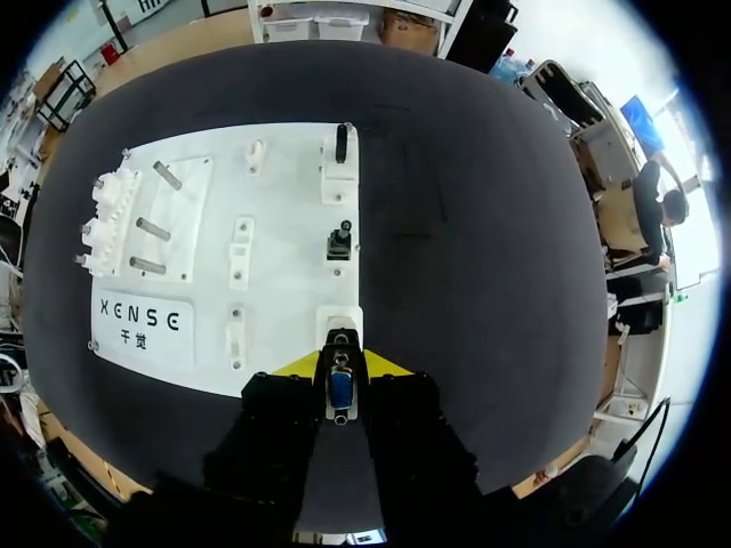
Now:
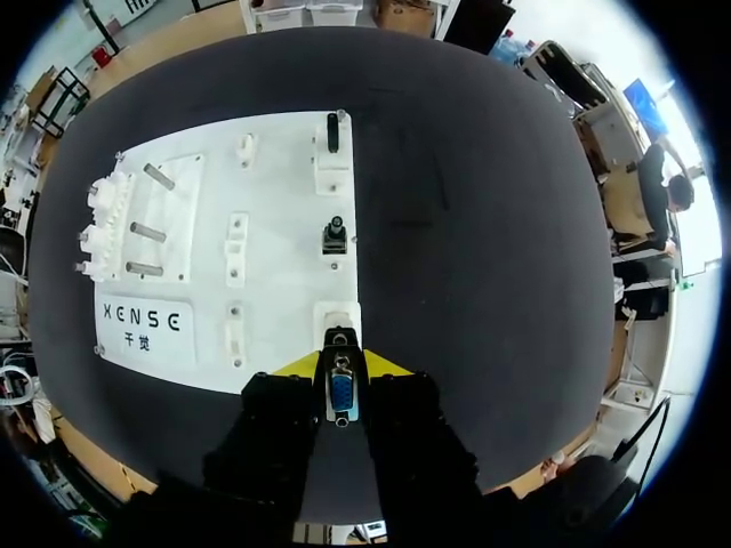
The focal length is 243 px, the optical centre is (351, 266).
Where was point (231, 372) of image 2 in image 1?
[230, 374]
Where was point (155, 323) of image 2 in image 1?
[154, 322]
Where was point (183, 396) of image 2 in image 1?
[178, 397]
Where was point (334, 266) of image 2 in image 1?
[337, 272]
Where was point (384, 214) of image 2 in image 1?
[386, 224]
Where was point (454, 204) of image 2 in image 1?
[452, 218]
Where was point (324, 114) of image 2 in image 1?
[334, 126]
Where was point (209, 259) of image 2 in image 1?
[213, 261]
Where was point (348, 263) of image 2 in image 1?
[351, 269]
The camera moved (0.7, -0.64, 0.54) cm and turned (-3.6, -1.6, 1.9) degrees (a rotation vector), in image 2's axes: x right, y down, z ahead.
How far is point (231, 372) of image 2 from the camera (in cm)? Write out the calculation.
Same point in image 1: (230, 374)
Lens distortion: too large to triangulate
Depth by eye ≈ 16.4 cm
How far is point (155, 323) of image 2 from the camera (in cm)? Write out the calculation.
Same point in image 1: (154, 322)
Lens distortion: too large to triangulate
Depth by eye ≈ 15.8 cm
